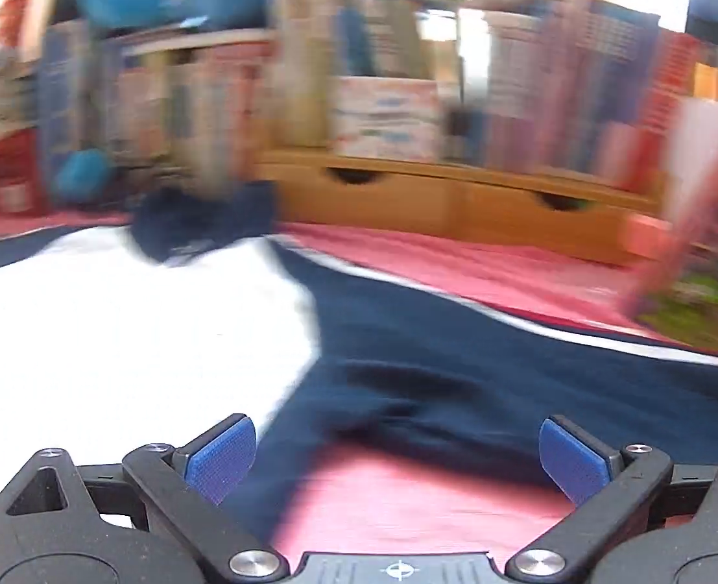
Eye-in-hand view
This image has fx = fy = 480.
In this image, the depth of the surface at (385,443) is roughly 10.0 in.
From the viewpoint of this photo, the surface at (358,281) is 16.2 in away.
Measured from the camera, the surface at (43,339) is 12.5 in away.
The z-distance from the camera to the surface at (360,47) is 21.4 in.
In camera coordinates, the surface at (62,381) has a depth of 11.2 in.
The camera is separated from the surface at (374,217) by 21.8 in.
